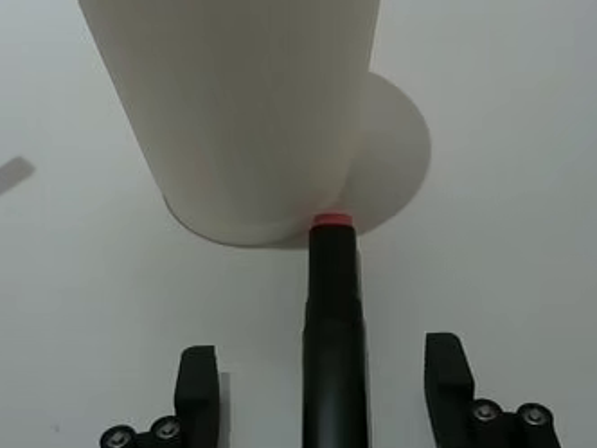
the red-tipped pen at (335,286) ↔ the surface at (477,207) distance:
6.4 cm.
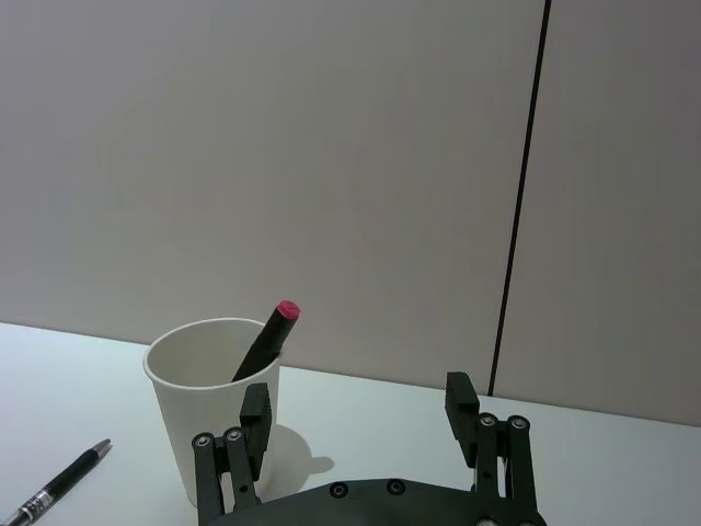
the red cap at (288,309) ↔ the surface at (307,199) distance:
15.7 cm.
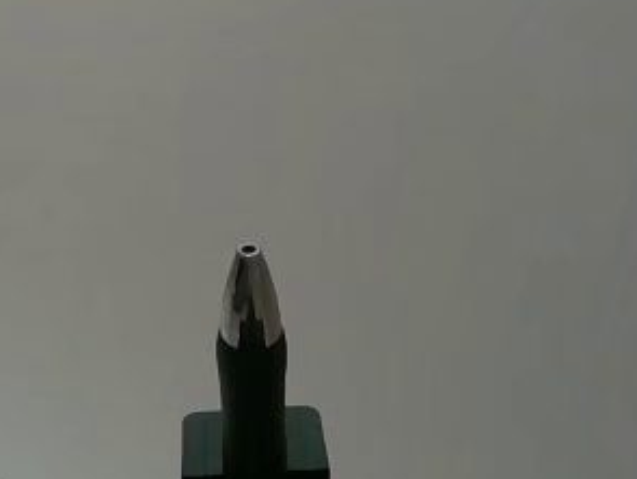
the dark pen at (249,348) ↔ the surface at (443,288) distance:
22.5 cm.
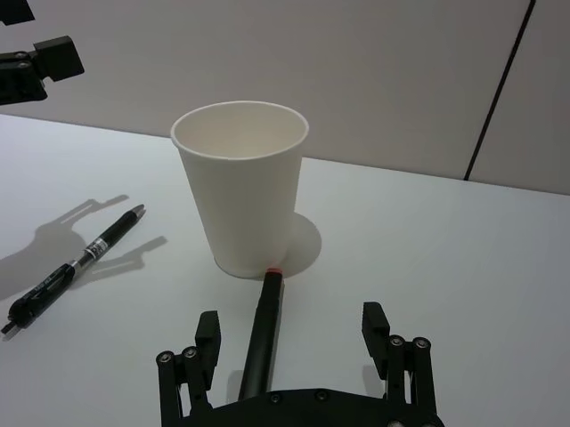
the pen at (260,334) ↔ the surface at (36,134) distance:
43.6 cm.
